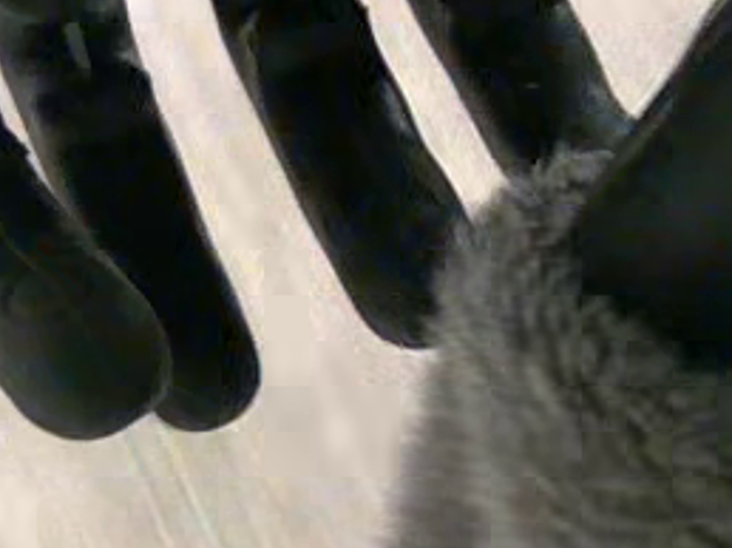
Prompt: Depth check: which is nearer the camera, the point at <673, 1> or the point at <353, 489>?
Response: point at <353, 489>

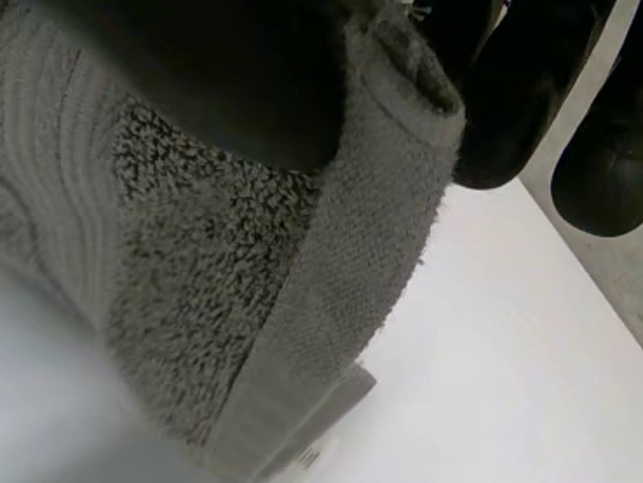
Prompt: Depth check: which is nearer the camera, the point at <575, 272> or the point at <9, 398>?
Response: point at <9, 398>

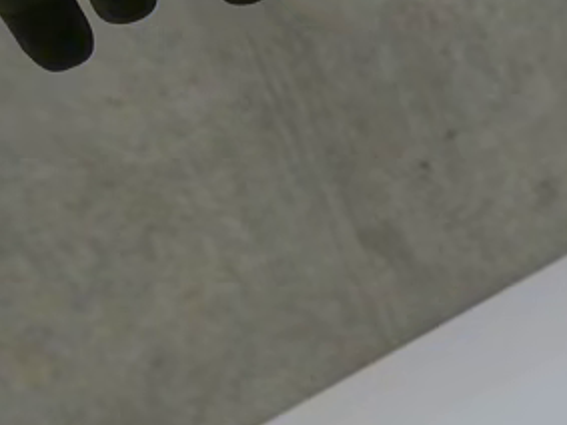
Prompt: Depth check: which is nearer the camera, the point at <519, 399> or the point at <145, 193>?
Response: point at <519, 399>

